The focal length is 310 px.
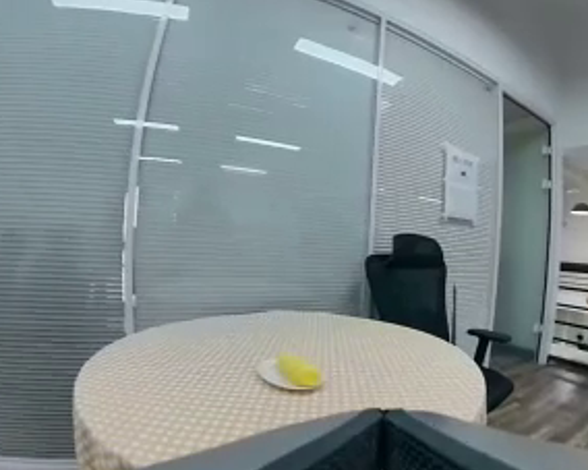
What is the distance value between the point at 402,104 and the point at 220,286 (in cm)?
133.7

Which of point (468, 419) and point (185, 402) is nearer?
point (468, 419)

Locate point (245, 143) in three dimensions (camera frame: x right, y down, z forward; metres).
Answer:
(-0.213, -0.387, 1.349)

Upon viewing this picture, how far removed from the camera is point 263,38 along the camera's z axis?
4.484 feet

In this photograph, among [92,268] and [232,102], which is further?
[232,102]

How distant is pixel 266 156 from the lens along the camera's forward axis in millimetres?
1377

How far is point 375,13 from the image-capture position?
60.79 inches

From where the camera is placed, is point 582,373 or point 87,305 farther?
point 582,373

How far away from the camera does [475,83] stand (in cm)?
182.5

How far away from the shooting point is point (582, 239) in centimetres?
245.4

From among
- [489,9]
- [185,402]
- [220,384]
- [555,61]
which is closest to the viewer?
[185,402]

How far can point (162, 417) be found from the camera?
1.541 ft

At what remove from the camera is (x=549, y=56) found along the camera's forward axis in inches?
86.22

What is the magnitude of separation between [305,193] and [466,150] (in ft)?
3.790

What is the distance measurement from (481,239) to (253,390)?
1.830m

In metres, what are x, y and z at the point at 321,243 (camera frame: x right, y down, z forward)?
(0.128, 0.038, 1.459)

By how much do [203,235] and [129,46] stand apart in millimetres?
840

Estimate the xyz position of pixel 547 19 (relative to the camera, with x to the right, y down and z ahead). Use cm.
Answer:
(231.5, -222.3, 210.8)

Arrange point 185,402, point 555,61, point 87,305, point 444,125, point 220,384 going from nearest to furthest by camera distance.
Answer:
point 185,402, point 220,384, point 87,305, point 444,125, point 555,61

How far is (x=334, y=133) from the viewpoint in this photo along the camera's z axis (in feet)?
4.865

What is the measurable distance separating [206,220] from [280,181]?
35.9 centimetres

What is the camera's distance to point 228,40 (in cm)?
131.7

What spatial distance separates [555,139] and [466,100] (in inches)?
51.28
